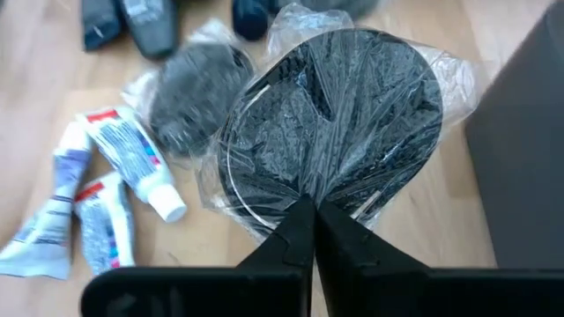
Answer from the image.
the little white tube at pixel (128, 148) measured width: 28 millimeters
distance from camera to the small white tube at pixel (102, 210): 175 millimeters
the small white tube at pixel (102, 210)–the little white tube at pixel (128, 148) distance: 43 millimeters
